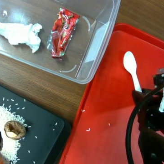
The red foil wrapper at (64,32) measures 5 cm across.
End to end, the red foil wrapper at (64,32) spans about 11 cm.
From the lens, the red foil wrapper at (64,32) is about 33 cm away.
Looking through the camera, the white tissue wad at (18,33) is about 30 cm away.
